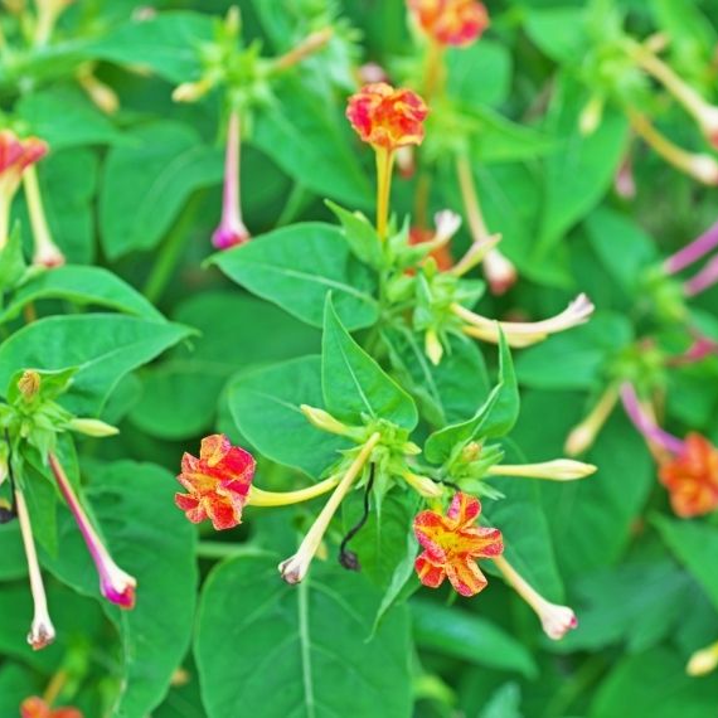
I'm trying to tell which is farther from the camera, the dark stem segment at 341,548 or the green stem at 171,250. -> The green stem.
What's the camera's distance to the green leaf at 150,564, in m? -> 0.543 metres.
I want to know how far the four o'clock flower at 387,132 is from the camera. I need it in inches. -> 20.2 inches.
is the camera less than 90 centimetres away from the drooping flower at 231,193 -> Yes.
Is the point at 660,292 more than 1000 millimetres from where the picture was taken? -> No.
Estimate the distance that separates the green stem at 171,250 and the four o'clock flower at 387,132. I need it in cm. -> 15.7 centimetres.
